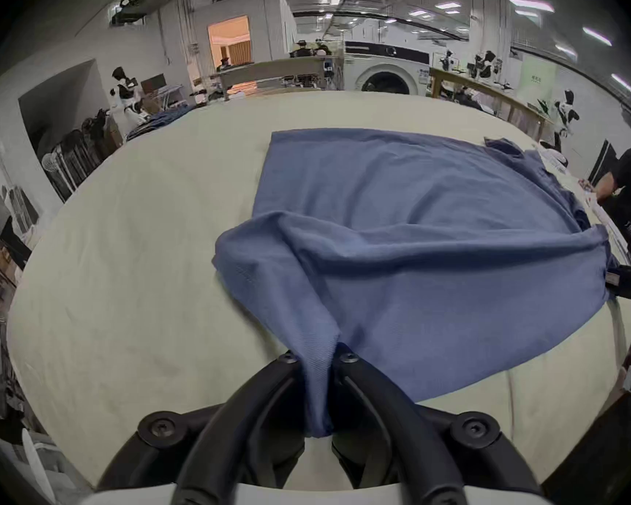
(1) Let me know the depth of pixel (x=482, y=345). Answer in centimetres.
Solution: 12.6
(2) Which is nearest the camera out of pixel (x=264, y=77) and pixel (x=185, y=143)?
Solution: pixel (x=185, y=143)
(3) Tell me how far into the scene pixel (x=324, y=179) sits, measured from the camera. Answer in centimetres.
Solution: 24.0
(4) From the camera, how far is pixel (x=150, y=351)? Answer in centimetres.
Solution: 11.3
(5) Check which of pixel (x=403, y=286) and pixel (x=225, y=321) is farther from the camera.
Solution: pixel (x=403, y=286)
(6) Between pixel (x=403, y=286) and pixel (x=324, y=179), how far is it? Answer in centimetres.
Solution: 15.3
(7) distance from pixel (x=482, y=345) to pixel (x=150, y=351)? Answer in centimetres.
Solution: 26.4
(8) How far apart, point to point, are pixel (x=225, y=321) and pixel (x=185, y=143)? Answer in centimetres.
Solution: 44.1
